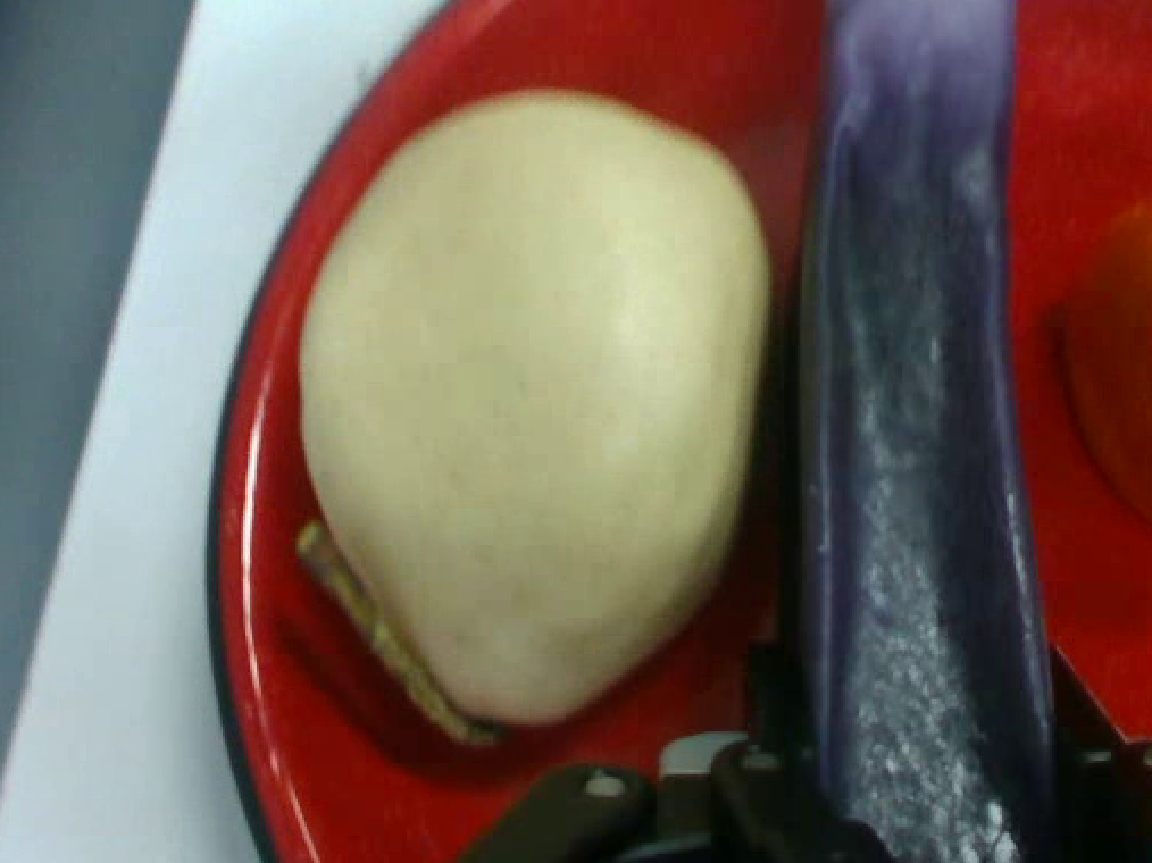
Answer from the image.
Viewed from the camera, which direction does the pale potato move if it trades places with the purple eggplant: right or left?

Right

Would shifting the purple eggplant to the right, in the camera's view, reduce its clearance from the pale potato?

No

